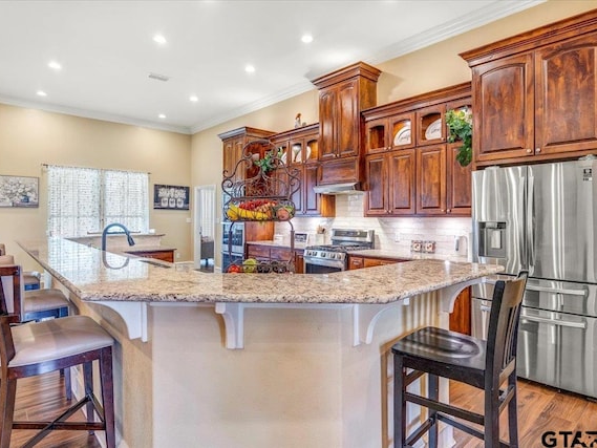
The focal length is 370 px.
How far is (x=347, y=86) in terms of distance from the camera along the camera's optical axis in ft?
15.4

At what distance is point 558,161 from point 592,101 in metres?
0.47

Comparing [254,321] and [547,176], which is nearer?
[254,321]

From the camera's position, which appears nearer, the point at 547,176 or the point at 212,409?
the point at 212,409

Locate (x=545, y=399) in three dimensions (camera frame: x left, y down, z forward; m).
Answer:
(-1.74, 1.24, 2.65)

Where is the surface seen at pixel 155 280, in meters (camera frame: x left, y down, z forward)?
(0.58, 0.23, 1.51)

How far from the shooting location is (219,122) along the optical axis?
7.84 meters

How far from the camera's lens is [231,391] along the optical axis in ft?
5.21

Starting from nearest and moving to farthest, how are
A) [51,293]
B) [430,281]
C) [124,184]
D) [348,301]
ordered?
1. [348,301]
2. [430,281]
3. [51,293]
4. [124,184]

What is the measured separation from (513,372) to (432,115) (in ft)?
9.94

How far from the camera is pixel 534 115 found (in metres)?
2.92

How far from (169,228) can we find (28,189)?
271 centimetres

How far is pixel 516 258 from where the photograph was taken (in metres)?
2.96

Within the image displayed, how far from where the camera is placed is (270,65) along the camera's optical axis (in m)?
5.15

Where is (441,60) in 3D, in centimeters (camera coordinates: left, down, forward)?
(-161, -185, 422)

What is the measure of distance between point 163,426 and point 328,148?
13.0 feet

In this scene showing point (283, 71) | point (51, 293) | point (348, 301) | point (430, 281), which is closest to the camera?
point (348, 301)

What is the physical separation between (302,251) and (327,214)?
667mm

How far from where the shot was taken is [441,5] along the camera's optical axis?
12.1ft

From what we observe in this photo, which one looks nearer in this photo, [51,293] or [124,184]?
[51,293]

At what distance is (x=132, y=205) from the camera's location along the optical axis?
310 inches

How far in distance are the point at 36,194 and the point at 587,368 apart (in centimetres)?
810

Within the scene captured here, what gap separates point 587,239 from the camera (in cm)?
262
